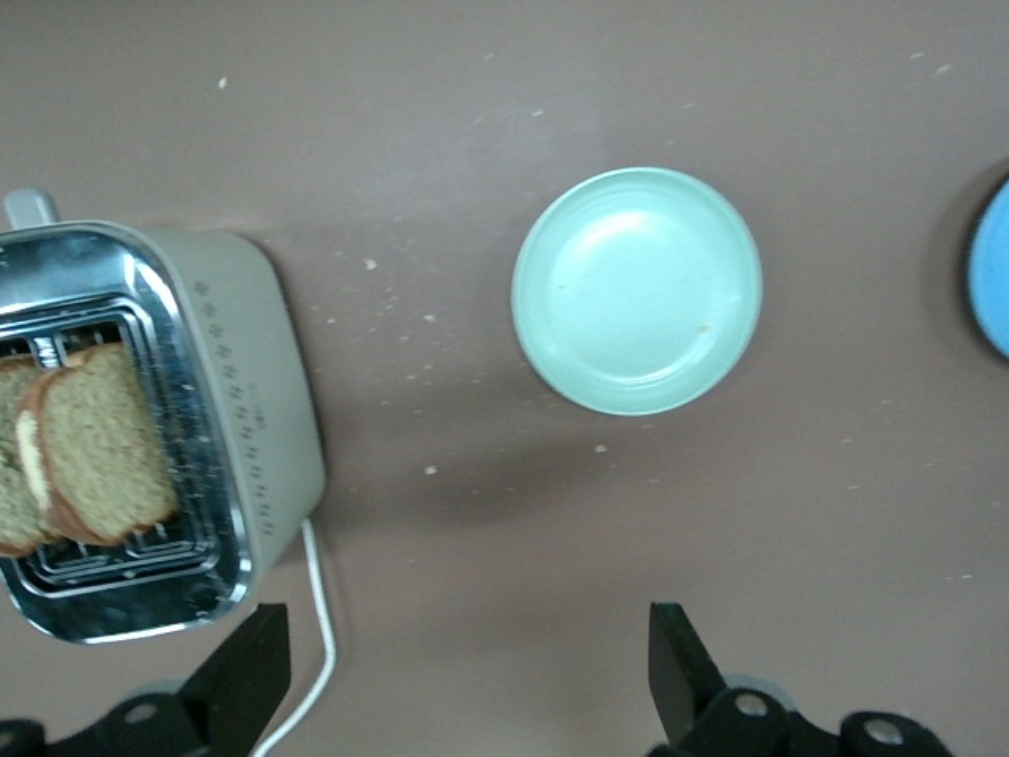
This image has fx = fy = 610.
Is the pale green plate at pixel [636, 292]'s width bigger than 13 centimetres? Yep
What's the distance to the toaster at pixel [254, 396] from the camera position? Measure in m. 0.401 metres
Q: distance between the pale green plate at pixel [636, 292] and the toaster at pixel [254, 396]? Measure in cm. 30.6 centimetres
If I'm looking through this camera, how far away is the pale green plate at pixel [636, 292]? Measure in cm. 51.0 centimetres
